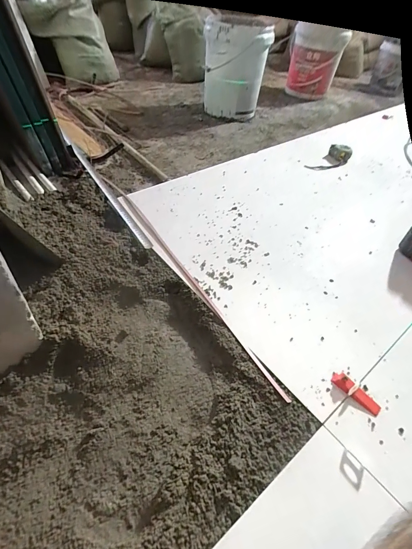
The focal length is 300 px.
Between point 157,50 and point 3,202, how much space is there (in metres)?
2.248

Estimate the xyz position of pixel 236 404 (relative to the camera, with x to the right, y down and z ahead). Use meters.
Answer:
(0.050, 0.213, 0.494)

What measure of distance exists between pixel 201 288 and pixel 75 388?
31.4 centimetres

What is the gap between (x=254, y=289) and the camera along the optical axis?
0.681m

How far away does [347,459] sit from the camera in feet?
1.500

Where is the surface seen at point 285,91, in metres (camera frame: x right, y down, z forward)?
(0.551, -1.268, 2.091)

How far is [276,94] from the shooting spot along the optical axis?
2288 mm

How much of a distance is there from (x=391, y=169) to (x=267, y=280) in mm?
857

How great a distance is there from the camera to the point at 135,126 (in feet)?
4.625

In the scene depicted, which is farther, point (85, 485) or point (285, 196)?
point (285, 196)

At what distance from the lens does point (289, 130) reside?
1.595 meters

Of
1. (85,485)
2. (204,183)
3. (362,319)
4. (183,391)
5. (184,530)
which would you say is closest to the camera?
(184,530)

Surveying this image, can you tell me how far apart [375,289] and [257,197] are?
43.7cm

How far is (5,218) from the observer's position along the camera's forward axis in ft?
1.704

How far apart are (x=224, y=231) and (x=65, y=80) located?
1.215 metres

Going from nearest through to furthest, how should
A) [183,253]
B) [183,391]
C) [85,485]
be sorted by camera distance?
[85,485]
[183,391]
[183,253]

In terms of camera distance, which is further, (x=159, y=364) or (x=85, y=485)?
(x=159, y=364)

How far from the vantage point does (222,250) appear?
2.509 ft

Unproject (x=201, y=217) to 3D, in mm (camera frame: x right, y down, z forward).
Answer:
(-12, -162, 852)

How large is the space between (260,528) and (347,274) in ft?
1.836

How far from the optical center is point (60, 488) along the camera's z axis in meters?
0.431

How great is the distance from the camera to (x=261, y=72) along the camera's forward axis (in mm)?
1576

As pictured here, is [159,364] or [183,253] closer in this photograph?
[159,364]
